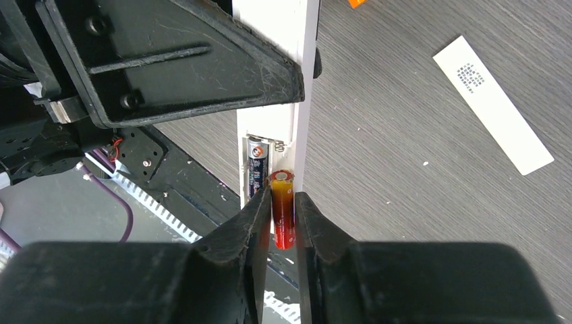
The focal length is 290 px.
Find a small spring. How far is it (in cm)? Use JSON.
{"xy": [278, 142], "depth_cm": 13.2}
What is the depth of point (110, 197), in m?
0.47
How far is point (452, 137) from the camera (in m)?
0.30
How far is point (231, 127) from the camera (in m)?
0.36
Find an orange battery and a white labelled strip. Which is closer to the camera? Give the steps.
Orange battery: at (282, 199), depth ~ 13.6 cm
White labelled strip: at (492, 104), depth ~ 27.3 cm
Comparison: 13.6 < 27.3
Closer: orange battery
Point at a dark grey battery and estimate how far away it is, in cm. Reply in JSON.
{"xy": [257, 171], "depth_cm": 14.3}
